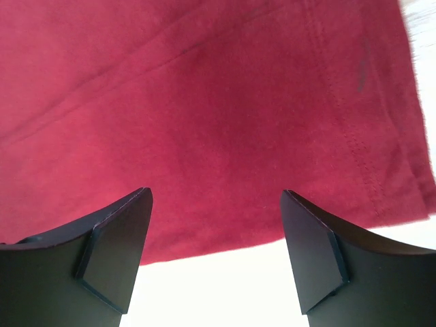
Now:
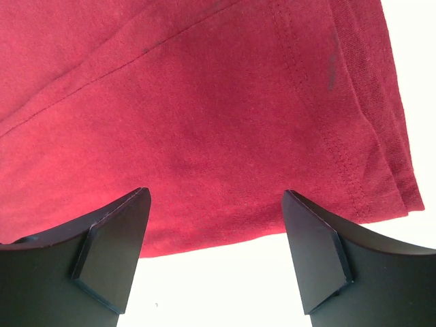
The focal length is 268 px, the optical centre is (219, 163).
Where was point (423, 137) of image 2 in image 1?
out of view
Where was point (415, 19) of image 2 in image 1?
out of view
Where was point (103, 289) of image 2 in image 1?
on the gripper
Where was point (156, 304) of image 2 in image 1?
out of view
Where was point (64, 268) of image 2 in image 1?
on the gripper
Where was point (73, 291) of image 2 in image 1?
on the gripper
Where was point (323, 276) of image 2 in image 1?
on the gripper
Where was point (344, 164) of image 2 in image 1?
moved
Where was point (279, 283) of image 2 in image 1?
out of view
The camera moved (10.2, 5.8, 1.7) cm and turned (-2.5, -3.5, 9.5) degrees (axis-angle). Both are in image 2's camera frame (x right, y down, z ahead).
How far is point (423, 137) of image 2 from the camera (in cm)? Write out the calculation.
Match in image 1: out of view, so can't triangulate
Depth by eye ~ 14.2 cm
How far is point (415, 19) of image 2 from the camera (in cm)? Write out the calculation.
Match in image 1: out of view, so can't triangulate
Depth by eye ~ 12.1 cm
